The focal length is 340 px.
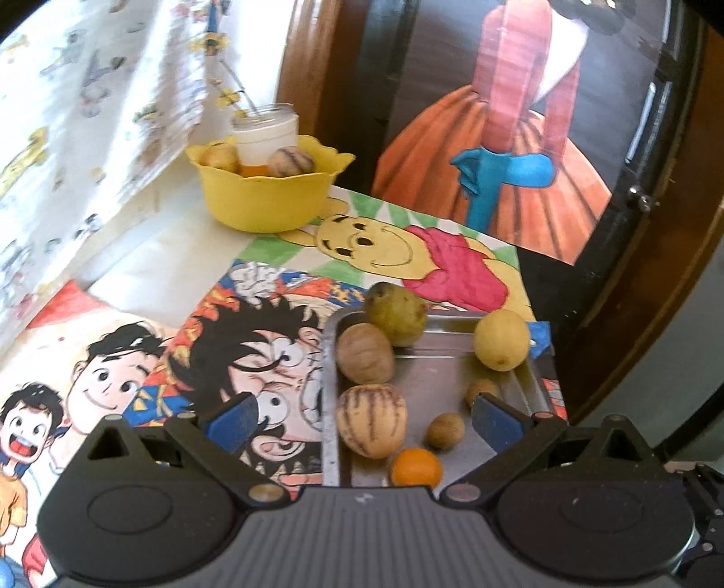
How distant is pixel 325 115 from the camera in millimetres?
515

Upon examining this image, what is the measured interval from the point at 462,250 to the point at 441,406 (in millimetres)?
299

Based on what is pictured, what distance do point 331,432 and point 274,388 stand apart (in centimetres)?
6.1

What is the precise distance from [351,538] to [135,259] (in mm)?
397

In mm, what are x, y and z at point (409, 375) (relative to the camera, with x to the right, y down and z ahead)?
(39, 54, 289)

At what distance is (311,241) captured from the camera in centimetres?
42.8

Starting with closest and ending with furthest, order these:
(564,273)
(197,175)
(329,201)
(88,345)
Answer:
(88,345), (197,175), (329,201), (564,273)

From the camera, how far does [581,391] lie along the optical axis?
2.645 feet

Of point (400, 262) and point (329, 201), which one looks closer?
point (400, 262)

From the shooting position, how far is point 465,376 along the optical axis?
0.30 metres

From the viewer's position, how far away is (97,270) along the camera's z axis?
285mm

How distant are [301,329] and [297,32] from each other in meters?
0.45

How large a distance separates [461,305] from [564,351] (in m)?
0.81

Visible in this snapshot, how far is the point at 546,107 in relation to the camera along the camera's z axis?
0.56 metres

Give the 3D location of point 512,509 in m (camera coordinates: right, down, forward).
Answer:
(0.028, 0.037, 0.051)

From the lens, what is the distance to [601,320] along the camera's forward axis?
31.52 inches

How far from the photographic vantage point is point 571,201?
692 millimetres

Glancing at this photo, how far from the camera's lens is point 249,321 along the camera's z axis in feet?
0.98

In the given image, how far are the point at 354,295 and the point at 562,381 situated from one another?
889 mm

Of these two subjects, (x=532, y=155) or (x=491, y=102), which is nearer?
(x=491, y=102)

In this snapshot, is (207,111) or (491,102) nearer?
(207,111)

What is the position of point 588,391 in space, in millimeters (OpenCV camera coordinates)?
(631, 219, 777)

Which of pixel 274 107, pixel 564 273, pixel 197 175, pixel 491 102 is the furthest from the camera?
pixel 564 273
